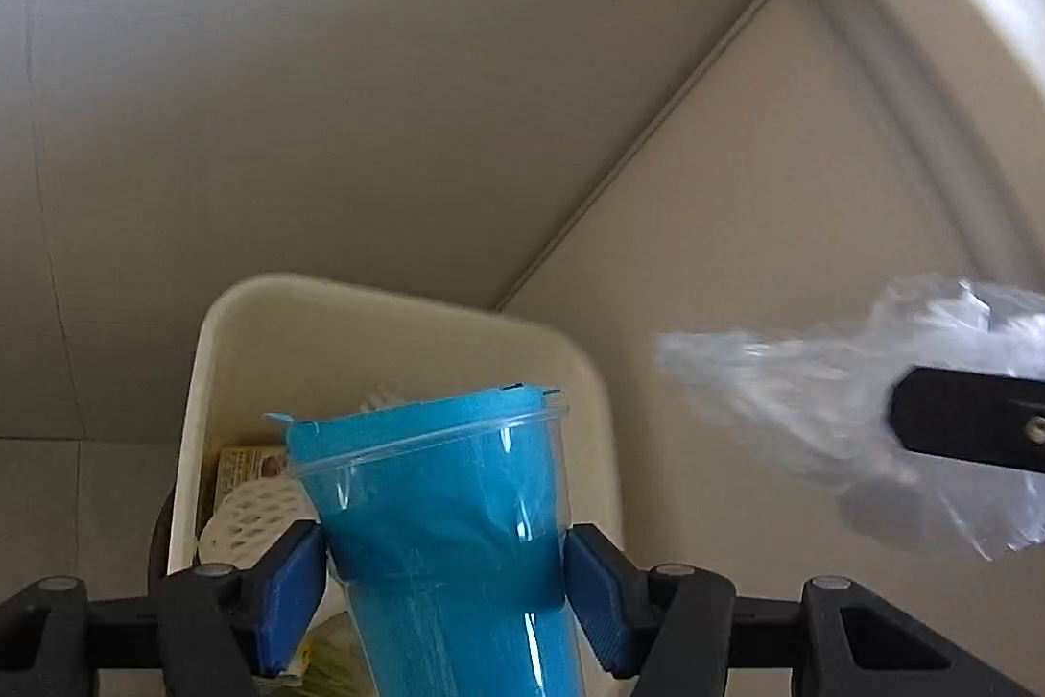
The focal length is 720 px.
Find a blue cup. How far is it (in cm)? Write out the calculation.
Pixel: (441, 503)
Edges: (337, 573), (560, 557)
Span in pixels = √((560 − 337)² + (573 − 557)²) = 224 px
True span ≈ 4.2 cm
Distance = focal length × true span / span in pixels = 720 × 4.2 / 224 = 13.5 cm
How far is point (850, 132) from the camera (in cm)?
26.8
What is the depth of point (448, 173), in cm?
41.4
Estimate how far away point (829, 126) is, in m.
0.278
